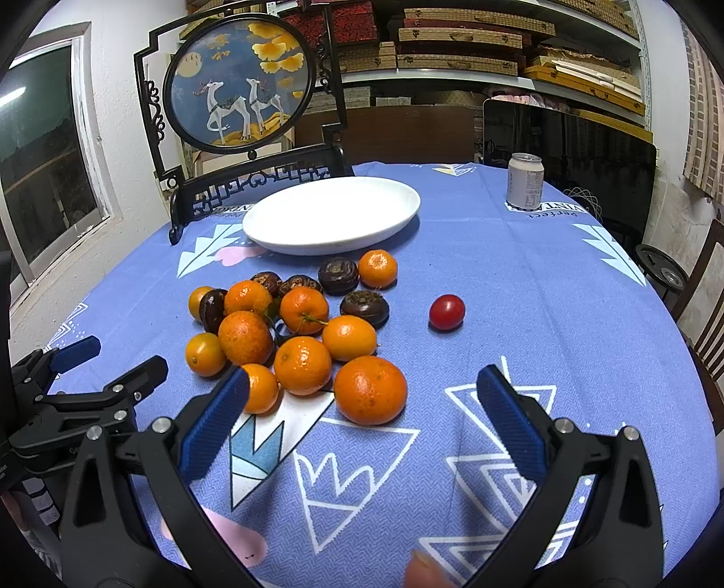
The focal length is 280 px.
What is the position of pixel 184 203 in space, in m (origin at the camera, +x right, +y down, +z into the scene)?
(-0.366, -0.172, 0.469)

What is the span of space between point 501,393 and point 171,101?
2.068 ft

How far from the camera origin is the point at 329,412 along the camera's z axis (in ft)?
0.572

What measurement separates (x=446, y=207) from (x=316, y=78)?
0.364m

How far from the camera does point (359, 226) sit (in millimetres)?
377

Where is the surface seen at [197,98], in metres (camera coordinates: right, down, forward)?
(-0.315, -0.359, 0.369)

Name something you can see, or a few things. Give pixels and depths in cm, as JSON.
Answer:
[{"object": "empty plate", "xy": [333, 216], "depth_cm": 41.3}]

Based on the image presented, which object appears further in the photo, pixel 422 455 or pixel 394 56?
pixel 394 56

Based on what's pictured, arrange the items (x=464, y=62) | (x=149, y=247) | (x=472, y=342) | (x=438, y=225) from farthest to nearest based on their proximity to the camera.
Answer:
(x=464, y=62) → (x=149, y=247) → (x=438, y=225) → (x=472, y=342)

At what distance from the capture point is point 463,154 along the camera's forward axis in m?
1.050

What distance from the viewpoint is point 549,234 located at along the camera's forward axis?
328 millimetres

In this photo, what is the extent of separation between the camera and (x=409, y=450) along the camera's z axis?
146 millimetres

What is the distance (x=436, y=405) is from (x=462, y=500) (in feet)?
0.226

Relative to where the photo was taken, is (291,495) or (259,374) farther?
(259,374)

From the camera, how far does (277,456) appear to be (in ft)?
0.483

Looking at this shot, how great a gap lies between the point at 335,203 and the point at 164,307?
31.1 centimetres

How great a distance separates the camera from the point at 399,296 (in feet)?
0.865

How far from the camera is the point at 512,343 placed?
199 mm
